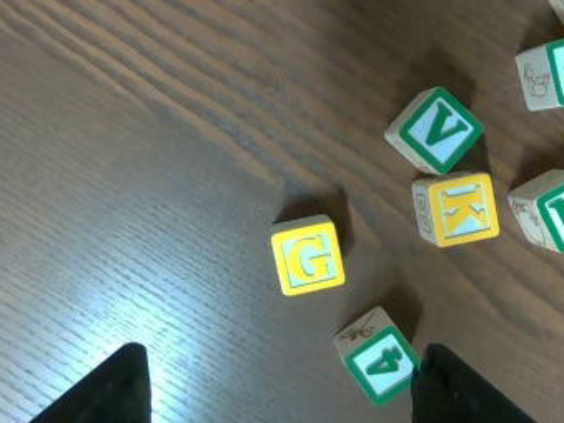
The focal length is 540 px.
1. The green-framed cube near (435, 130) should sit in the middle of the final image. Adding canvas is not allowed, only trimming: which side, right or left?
left
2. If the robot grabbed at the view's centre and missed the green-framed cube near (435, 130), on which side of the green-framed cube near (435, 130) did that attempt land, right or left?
left
